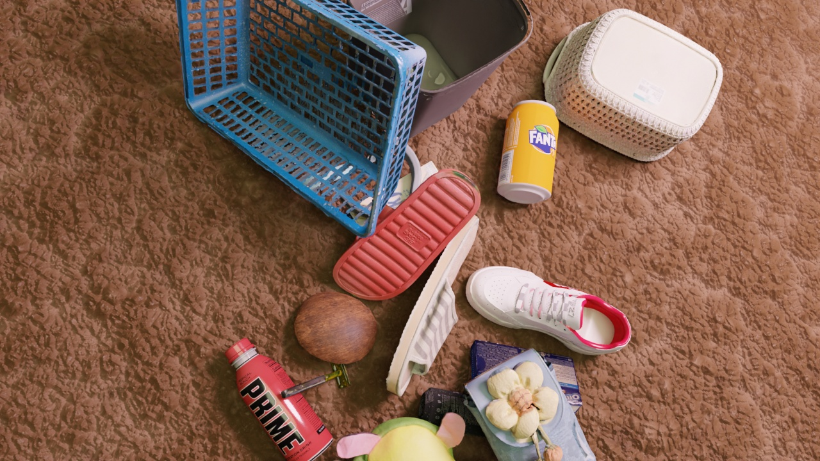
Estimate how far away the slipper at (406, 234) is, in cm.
78.6
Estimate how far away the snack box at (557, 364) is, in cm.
81.9
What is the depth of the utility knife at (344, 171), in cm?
87.0
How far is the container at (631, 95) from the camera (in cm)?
90.7
